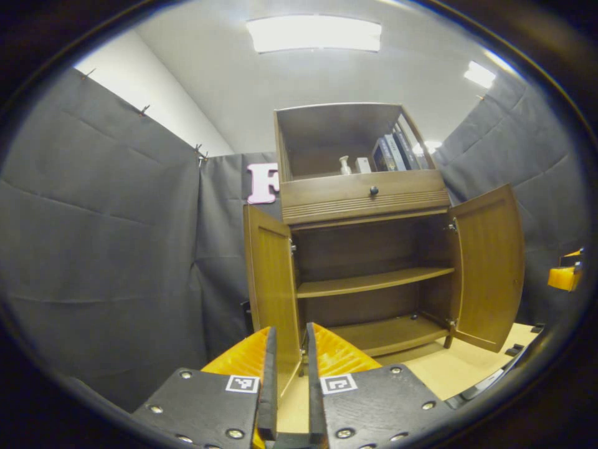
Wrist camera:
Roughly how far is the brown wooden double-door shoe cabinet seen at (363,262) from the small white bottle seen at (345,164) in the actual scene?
about 59.7 centimetres

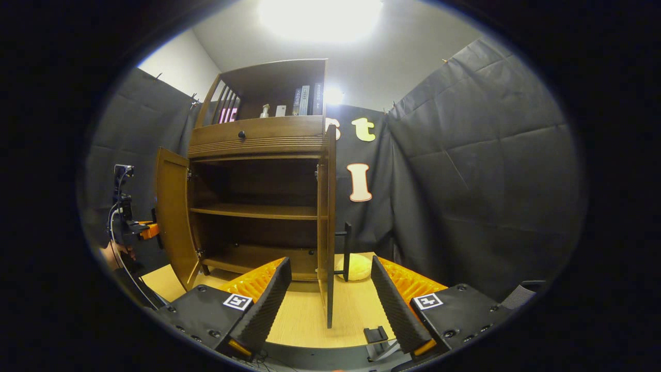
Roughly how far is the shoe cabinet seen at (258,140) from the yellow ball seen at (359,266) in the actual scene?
about 71.6 centimetres

